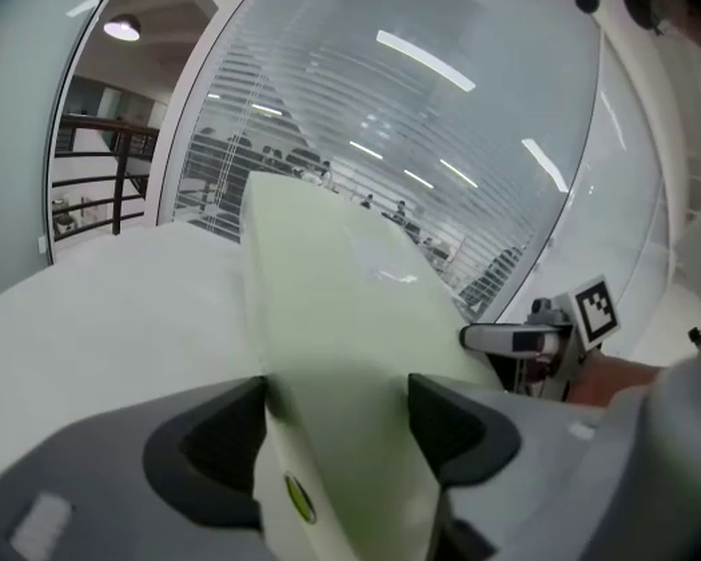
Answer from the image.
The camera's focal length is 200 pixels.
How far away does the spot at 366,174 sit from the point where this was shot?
About 42.2 cm
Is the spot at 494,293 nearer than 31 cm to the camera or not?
No
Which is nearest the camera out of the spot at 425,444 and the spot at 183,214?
The spot at 425,444
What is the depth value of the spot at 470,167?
About 41.5 cm
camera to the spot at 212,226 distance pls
About 43.6 cm
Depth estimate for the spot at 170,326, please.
About 16.6 cm
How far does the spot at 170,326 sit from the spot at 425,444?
About 24.6 cm
